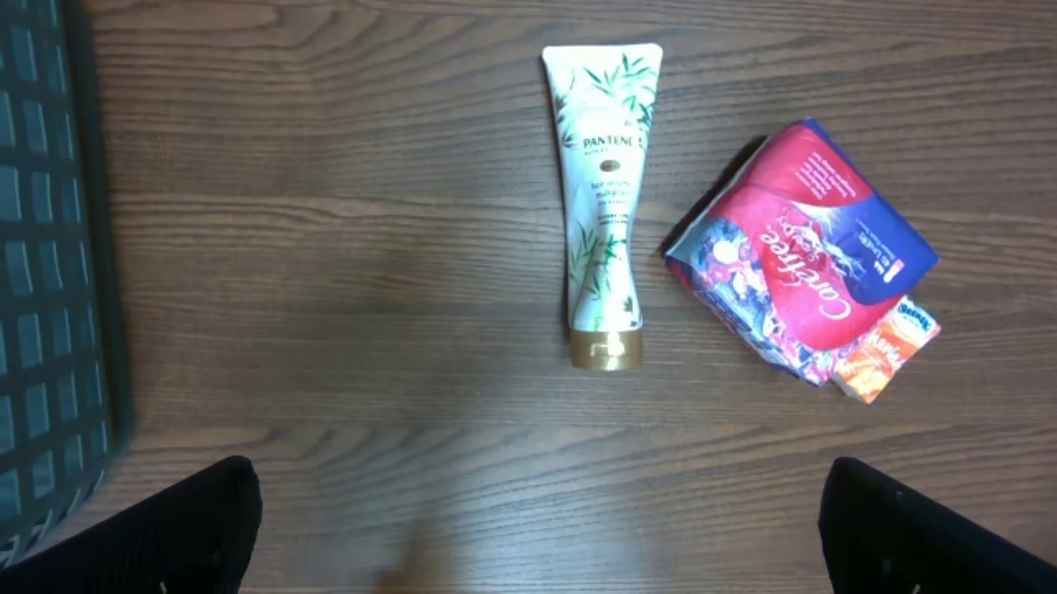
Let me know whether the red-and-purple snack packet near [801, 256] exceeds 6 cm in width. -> Yes.
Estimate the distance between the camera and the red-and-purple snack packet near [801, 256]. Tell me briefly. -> Looks like 32.4 cm.
